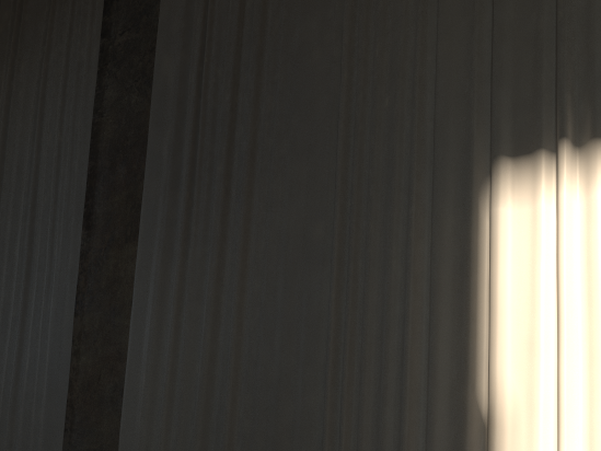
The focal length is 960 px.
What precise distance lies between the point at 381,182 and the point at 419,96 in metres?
0.80

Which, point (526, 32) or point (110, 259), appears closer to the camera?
point (526, 32)

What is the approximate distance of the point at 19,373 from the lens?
36.1 feet

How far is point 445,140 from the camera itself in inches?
330

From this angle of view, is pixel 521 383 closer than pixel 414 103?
Yes

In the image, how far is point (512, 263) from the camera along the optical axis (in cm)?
765

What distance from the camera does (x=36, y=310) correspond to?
36.5 feet

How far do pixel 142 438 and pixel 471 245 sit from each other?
3.88 meters

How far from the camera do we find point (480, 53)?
27.8 feet

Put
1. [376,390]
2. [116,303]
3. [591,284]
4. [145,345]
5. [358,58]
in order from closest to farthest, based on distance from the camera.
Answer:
[591,284], [376,390], [358,58], [145,345], [116,303]

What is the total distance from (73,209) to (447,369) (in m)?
5.36

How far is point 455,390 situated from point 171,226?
392 cm

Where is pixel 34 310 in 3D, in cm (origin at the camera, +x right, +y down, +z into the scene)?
(-303, 97, 1113)

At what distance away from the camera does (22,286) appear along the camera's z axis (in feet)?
37.3

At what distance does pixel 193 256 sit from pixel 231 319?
0.93 metres

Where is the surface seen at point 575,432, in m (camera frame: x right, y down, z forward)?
(2.03, 1.51, 6.87)

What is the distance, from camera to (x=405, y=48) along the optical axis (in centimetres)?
900

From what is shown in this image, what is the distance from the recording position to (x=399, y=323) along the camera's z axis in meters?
8.13

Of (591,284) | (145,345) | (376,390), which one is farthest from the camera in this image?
(145,345)

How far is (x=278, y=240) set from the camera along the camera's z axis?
9.22 metres

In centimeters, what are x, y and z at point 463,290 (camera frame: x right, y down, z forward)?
(133, 52, 781)

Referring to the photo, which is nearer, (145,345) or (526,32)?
(526,32)

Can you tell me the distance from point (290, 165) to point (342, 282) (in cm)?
138
